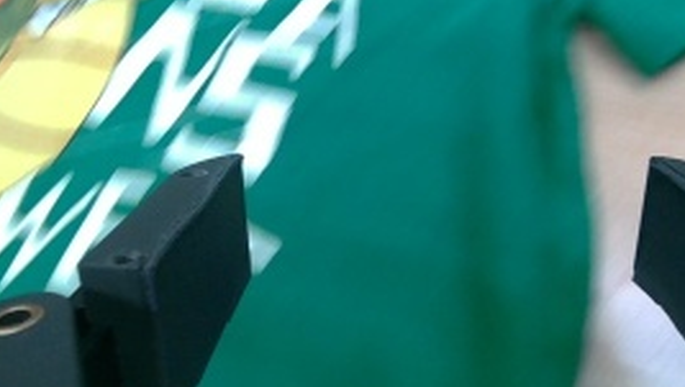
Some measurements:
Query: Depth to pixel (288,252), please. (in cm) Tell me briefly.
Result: It's 13.5 centimetres away.
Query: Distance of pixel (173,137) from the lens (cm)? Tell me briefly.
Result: 16.1 centimetres from the camera.
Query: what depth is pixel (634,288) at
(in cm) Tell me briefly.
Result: The camera is 12.0 centimetres from pixel (634,288).
